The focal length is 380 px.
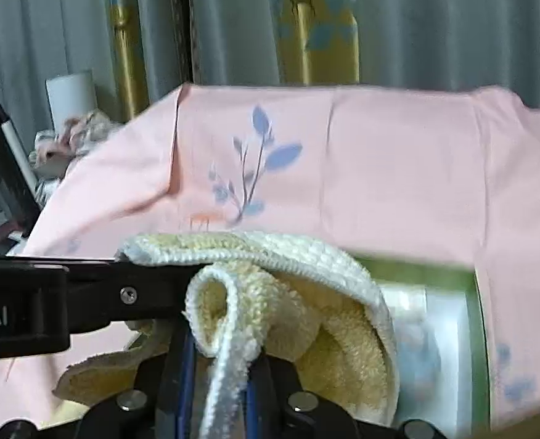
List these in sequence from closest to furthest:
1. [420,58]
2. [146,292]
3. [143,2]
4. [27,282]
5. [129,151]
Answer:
[27,282] < [146,292] < [129,151] < [420,58] < [143,2]

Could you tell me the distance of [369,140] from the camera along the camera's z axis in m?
0.55

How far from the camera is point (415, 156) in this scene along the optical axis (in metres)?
0.52

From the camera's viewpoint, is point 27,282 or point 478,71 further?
point 478,71

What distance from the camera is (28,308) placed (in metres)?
0.06

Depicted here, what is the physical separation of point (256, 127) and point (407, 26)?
0.54m

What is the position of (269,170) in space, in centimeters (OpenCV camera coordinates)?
(0.0, -7.8, 60.5)

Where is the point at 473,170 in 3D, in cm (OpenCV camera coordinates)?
(29.7, -7.2, 48.9)

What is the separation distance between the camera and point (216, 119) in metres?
0.65

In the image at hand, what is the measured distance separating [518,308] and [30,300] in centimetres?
46.9

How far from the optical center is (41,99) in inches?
52.08

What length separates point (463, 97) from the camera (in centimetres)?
54.4

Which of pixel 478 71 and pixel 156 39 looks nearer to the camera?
pixel 478 71

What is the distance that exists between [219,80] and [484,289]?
900 mm

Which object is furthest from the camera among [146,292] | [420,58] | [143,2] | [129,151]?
[143,2]

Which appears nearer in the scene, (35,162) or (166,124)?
(166,124)

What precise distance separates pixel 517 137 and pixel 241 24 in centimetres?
79.8

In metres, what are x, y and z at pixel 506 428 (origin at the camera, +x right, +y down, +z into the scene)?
(0.140, 0.115, 0.161)

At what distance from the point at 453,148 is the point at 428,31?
19.70 inches

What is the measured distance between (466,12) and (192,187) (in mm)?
793

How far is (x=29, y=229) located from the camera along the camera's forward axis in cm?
126.9

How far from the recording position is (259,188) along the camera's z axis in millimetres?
618

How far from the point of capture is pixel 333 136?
57.0cm
